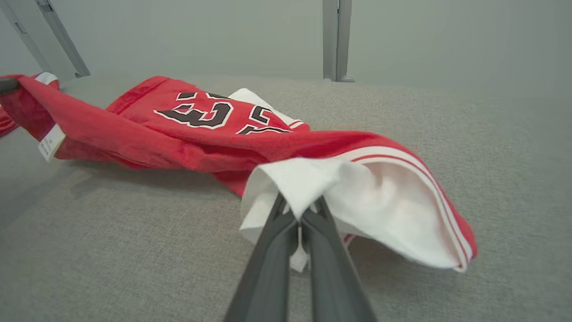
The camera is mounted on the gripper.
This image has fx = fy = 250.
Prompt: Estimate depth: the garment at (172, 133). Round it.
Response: 0.21 meters

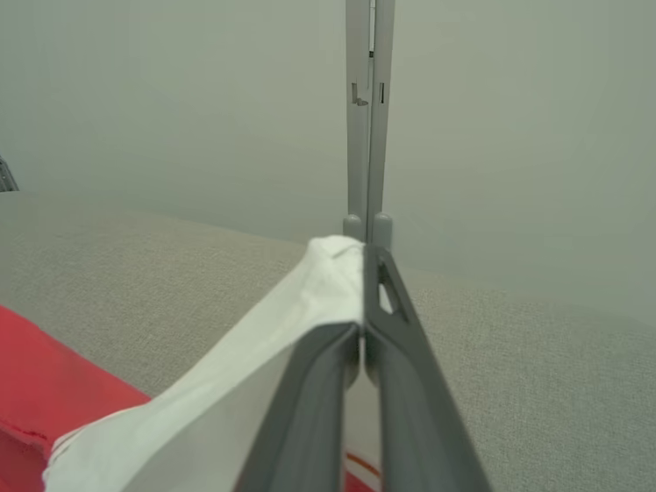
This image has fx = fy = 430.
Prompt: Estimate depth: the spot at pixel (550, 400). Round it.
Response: 0.38 meters

